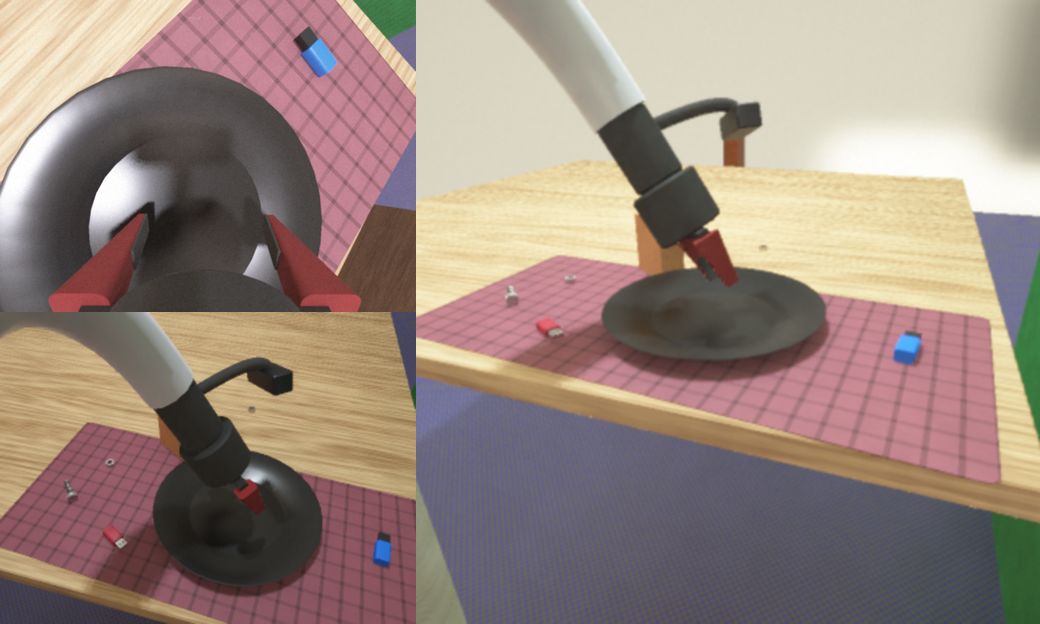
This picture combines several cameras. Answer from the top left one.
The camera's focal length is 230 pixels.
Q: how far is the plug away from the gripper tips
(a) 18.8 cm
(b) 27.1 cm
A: (a) 18.8 cm
